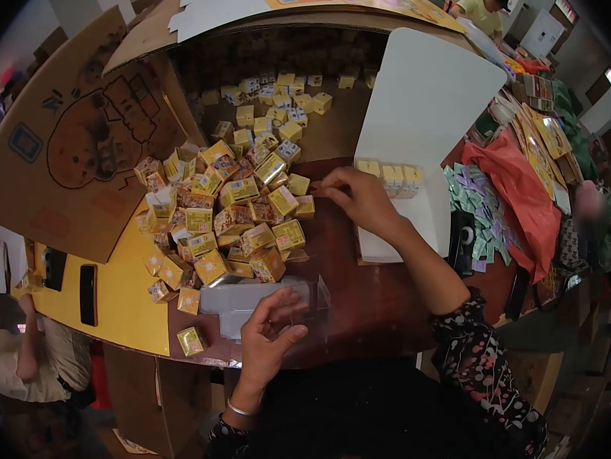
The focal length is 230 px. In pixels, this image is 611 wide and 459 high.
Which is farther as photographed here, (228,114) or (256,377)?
(228,114)

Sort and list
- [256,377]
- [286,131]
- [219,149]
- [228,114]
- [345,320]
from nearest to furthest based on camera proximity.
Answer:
[256,377], [219,149], [345,320], [286,131], [228,114]

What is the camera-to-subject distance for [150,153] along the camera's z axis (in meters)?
0.432

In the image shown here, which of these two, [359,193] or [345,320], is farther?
[345,320]

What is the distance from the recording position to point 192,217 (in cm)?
34.1

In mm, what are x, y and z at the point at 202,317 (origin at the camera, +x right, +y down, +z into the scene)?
(-211, 179, 422)

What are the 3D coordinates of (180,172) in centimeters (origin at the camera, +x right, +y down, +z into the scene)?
(-26.1, -11.9, 42.9)

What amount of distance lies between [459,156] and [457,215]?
25.6cm

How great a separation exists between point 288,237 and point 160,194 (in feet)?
0.942

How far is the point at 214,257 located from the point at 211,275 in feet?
0.104

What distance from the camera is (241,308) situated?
37.5 centimetres

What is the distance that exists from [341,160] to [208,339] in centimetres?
51.0

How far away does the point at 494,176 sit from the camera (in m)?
0.482

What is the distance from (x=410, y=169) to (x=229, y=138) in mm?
409

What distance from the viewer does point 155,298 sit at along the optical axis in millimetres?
378

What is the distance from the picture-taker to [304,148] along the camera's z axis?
1.748 ft

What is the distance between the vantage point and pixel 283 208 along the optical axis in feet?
1.281

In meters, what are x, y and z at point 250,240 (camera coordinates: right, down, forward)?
(-0.089, 0.017, 0.374)

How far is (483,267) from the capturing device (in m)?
0.471

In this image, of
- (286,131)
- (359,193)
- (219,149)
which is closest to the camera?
(359,193)

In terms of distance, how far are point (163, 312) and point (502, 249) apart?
860mm

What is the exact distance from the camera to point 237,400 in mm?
276

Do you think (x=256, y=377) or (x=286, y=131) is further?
(x=286, y=131)
